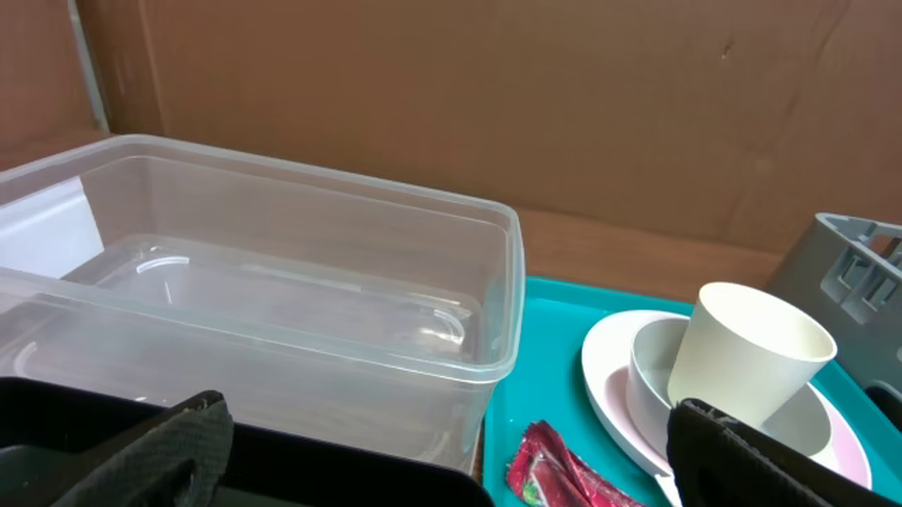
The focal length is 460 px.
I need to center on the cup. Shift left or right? Right
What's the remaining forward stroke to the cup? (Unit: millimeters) ~138 millimeters
